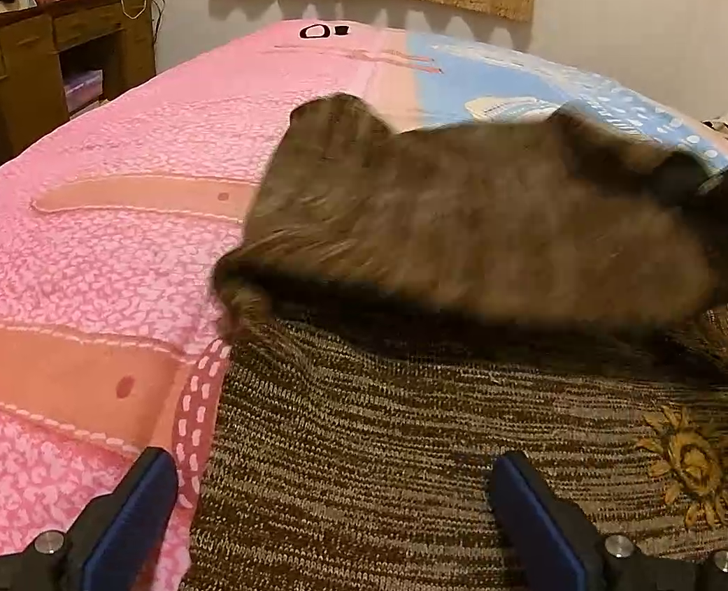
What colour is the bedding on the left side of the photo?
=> Pink
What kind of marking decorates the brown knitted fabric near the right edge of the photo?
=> A sunflower-like or sun-like motif
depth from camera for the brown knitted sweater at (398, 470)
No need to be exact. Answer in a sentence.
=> The camera sees the brown knitted sweater at (398, 470) at a depth of 4 in.
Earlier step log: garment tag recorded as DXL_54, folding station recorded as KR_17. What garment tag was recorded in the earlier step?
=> The garment tag was recorded as DXL_54.
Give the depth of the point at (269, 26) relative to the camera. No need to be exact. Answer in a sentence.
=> The estimated depth of the point at (269, 26) from the camera is 36 in.
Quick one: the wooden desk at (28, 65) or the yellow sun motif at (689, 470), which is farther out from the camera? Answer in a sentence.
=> Seen from the camera, of the yellow sun motif at (689, 470) and the wooden desk at (28, 65) the further one is the wooden desk.
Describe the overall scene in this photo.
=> A brown knitted garment lies partly folded over on a bed with colourful pink and blue bedding. Two dark gripper fingers with blue parts reach in from the bottom edge. A wooden piece of furniture with drawers stands in the background at the upper left.
